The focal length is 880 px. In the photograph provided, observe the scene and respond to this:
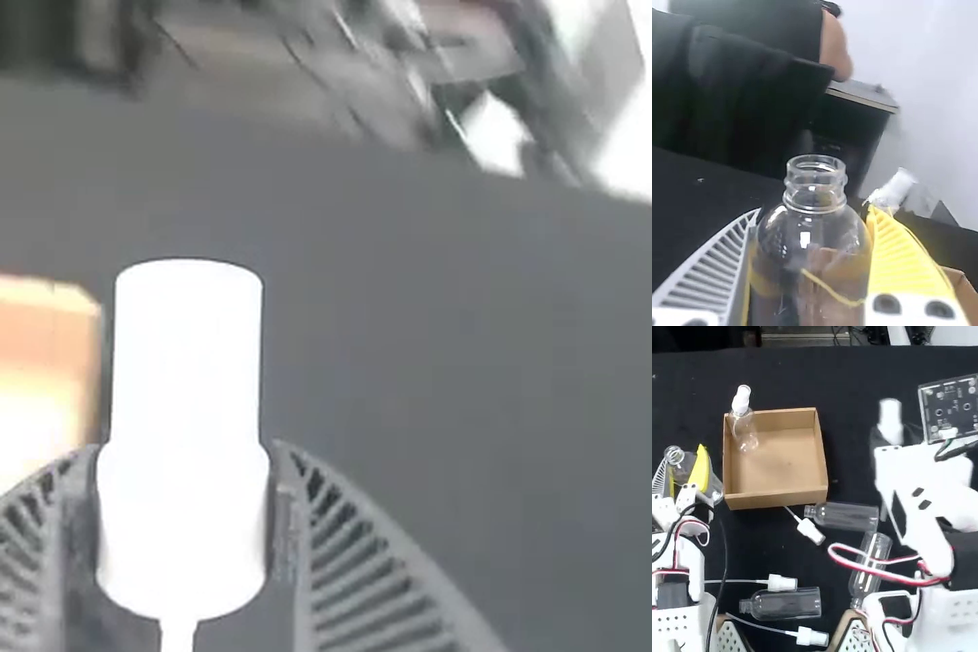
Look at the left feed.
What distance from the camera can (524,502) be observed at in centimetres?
39.2

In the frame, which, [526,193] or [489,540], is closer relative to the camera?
[489,540]

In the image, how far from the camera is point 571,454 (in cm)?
40.9

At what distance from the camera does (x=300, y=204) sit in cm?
46.9

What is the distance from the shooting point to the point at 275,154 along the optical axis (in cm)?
48.6

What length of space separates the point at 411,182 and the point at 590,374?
5.47 inches

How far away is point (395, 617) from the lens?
96 millimetres

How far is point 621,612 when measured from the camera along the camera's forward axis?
1.216 ft

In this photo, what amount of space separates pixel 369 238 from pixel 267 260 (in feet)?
0.183

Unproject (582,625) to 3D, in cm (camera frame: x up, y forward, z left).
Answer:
(-11.9, 36.5, -10.1)

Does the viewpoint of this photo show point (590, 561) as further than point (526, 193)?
No

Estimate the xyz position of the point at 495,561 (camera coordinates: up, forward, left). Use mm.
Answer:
(-97, 375, -69)

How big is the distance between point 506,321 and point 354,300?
0.245 feet

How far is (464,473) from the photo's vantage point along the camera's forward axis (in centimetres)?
39.5

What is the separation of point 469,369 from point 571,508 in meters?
0.076

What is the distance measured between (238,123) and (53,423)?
21.1cm

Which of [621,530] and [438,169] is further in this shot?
[438,169]

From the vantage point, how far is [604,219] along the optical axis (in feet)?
1.617

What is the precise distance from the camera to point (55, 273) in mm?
421

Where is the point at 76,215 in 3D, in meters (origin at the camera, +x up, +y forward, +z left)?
(0.057, 0.443, 0.128)
